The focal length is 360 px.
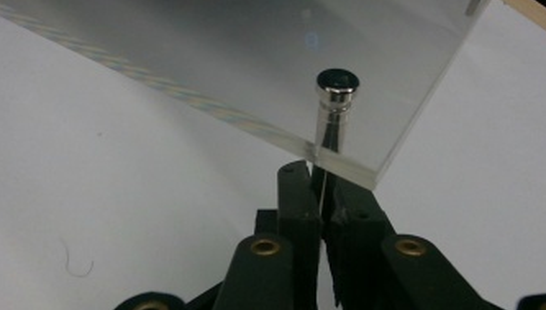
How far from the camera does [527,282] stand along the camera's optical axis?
14.7 cm

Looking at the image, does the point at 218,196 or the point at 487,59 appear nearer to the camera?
the point at 218,196

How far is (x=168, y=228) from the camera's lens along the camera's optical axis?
13.3 centimetres

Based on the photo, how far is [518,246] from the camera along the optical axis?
0.157 metres

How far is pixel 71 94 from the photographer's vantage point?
0.525 feet

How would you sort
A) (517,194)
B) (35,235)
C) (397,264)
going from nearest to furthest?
(397,264) → (35,235) → (517,194)

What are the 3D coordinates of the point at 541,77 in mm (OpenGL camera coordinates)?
(186, 53, -241)

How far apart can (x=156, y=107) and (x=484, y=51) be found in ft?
0.732

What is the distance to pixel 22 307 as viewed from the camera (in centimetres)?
11.0

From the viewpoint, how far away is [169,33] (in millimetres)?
196

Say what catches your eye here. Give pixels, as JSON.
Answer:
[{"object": "metal bolt", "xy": [336, 95]}, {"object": "acrylic sheet", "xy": [223, 46]}]

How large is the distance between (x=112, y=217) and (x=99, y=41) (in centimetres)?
10.0

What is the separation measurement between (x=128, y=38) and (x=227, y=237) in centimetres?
12.0

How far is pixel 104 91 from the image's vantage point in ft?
0.541

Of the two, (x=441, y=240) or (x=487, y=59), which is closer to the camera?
(x=441, y=240)

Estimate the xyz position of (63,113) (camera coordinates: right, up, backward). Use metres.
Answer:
(-0.089, 0.017, -0.153)

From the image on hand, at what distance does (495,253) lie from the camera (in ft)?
0.500

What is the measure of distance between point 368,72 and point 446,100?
0.050 meters
